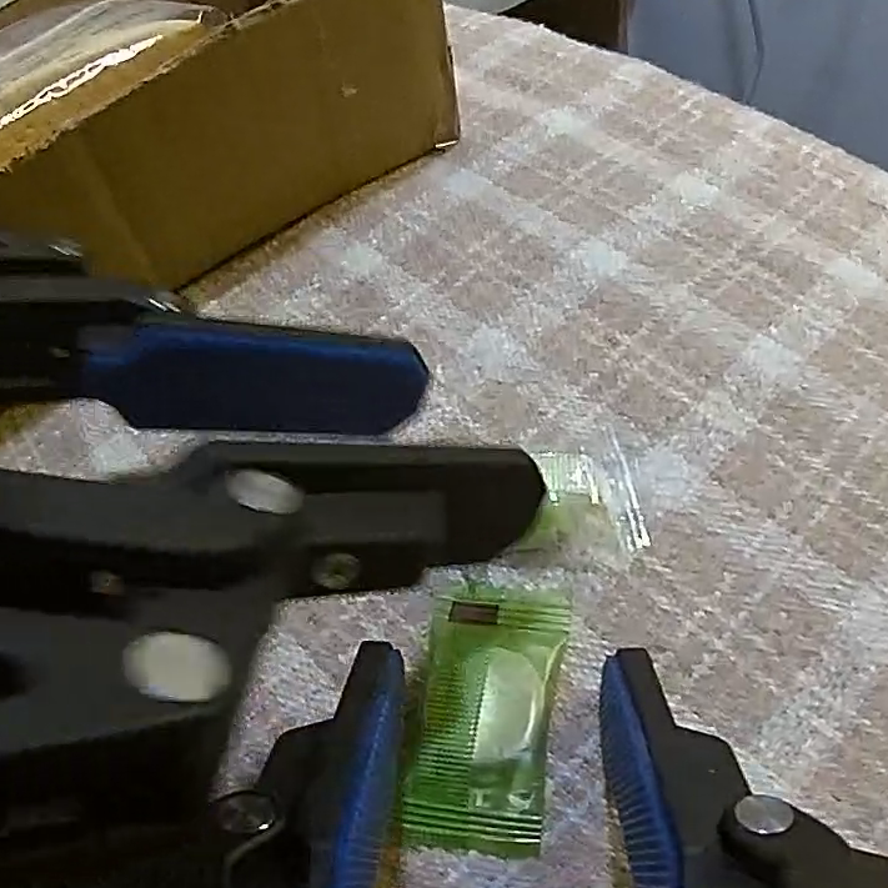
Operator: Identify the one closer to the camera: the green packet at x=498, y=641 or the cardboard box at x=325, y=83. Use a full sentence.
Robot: Of the green packet at x=498, y=641 and the cardboard box at x=325, y=83, the camera is closer to the green packet.
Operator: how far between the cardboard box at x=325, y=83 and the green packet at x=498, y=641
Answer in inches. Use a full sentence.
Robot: The cardboard box at x=325, y=83 and the green packet at x=498, y=641 are 5.5 in apart.
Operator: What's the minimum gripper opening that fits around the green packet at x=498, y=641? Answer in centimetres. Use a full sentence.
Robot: The real-world width of the green packet at x=498, y=641 is close to 2.1 cm.
